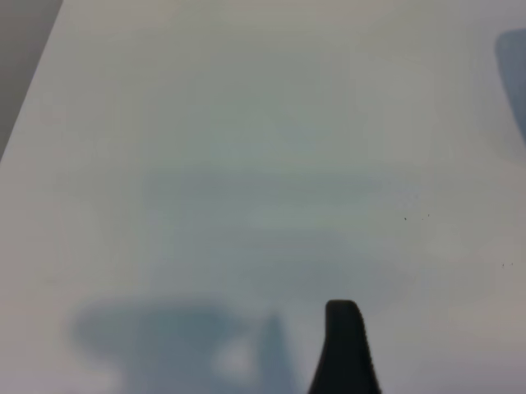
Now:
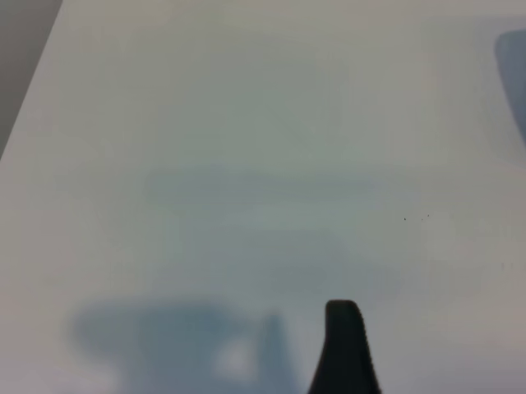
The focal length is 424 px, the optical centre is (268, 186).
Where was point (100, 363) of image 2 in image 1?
[100, 364]
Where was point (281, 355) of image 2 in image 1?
[281, 356]
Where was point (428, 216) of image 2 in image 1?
[428, 216]
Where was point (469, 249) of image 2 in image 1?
[470, 250]
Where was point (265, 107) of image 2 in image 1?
[265, 108]
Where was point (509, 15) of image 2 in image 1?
[509, 15]
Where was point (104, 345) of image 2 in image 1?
[104, 346]
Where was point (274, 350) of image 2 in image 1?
[274, 351]
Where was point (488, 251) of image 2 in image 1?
[489, 252]
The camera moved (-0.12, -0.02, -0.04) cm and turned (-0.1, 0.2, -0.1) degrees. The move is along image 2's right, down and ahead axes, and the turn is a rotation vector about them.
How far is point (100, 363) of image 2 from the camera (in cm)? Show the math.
In image 1: (100, 364)
Lens distortion: small
Without the rotation = (100, 364) rotated by (0.1, -0.2, 0.1) degrees = (98, 363)
Shift in x = 98 - 100 = -2 px, too small to triangulate
Depth by eye ≈ 23.7 cm
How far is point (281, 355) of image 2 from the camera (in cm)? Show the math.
In image 1: (281, 356)
Lens distortion: small
Without the rotation = (281, 356) rotated by (0.1, -0.2, 0.1) degrees = (279, 355)
Shift in x = 279 - 281 = -2 px, too small to triangulate
Depth by eye ≈ 23.8 cm
